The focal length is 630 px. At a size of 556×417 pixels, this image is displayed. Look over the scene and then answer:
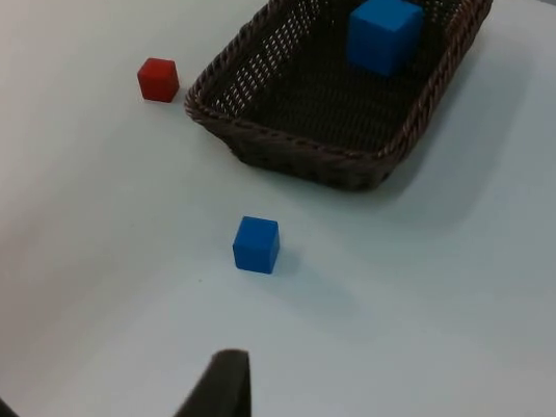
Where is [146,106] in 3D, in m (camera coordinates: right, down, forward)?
(-0.128, -0.099, 0.618)

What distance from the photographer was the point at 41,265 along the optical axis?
1.609 feet

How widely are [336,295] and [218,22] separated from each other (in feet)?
1.264

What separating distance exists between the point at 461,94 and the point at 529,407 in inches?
12.53

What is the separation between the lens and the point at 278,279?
18.70 inches

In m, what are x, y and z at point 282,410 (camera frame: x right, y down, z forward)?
(0.003, 0.130, 0.405)

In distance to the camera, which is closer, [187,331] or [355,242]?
[187,331]

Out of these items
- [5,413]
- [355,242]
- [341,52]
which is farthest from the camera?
[341,52]

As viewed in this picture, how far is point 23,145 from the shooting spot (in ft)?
1.921

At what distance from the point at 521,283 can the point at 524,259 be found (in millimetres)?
23

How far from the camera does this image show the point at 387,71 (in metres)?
0.603

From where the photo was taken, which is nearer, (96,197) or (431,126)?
(96,197)

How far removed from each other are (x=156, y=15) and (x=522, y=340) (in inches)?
20.63

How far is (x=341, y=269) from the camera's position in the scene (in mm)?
479

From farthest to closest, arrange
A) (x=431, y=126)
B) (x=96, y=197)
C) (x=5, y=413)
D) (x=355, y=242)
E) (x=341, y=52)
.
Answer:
(x=341, y=52) → (x=431, y=126) → (x=96, y=197) → (x=355, y=242) → (x=5, y=413)

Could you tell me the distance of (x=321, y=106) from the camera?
0.590m

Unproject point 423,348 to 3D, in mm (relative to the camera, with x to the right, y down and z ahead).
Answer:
(99, 96, 432)

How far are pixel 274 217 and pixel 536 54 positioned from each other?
34.0 centimetres

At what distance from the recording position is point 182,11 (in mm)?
731

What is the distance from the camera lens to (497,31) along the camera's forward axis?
0.684m

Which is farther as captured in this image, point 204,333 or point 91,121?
point 91,121

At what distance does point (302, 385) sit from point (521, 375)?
143 mm

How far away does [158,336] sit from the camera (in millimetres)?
445
